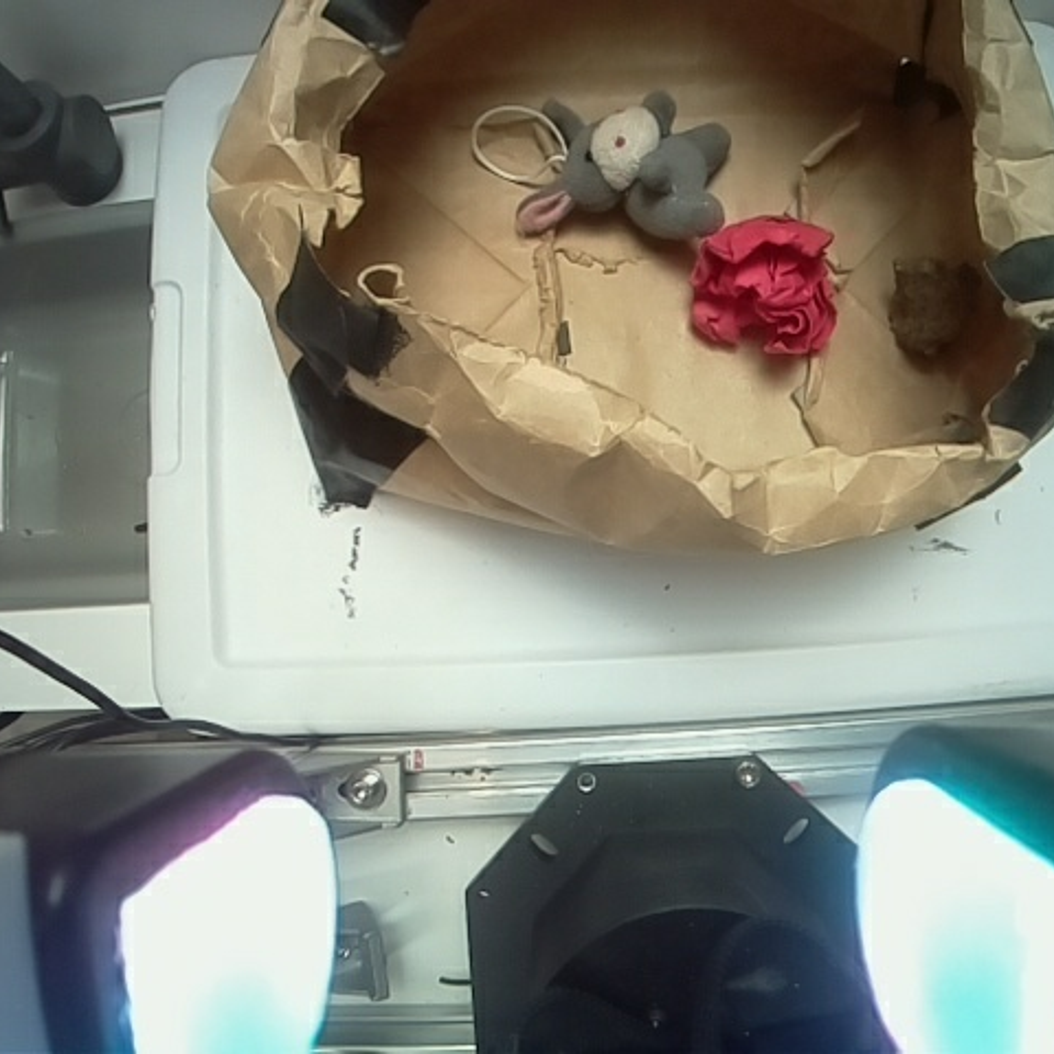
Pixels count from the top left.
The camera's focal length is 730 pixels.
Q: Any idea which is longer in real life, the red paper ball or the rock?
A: the red paper ball
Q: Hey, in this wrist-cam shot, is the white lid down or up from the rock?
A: down
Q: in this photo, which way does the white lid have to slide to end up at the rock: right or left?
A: right
